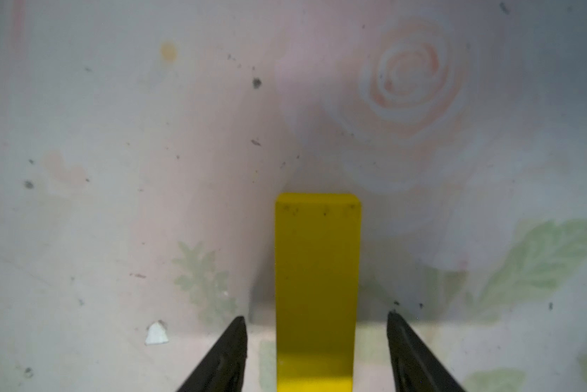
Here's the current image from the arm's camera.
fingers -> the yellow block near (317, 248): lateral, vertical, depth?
Right: 2 millimetres, up: 33 millimetres, forward: 3 millimetres

